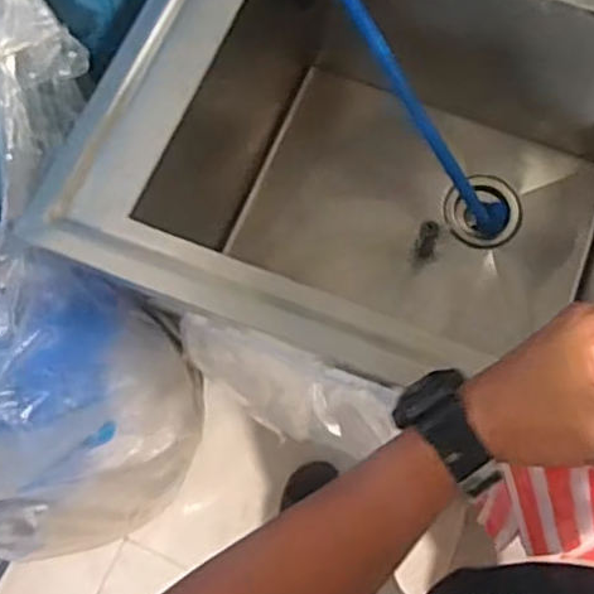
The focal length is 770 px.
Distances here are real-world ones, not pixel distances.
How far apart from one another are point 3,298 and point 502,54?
2.281 ft

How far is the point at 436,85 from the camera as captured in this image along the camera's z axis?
112.4 cm

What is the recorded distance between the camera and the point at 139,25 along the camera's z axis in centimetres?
88.1

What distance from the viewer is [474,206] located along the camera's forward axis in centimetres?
108.5

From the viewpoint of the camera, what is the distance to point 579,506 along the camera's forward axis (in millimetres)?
1046

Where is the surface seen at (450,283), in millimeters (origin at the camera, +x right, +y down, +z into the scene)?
(231, -22, 1136)

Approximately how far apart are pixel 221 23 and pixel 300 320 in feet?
1.187

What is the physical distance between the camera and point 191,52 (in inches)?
33.98

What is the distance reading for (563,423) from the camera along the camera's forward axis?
0.401 m

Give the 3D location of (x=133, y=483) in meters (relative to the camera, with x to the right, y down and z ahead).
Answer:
(-0.241, 0.276, 1.242)

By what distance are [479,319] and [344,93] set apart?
46.1 centimetres

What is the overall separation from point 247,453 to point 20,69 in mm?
947

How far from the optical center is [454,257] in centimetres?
113.6

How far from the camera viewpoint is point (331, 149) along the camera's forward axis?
1.356 metres

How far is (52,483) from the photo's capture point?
1.041 metres

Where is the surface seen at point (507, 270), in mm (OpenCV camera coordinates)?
(313, -40, 1119)

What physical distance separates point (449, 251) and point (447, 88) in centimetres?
24.5
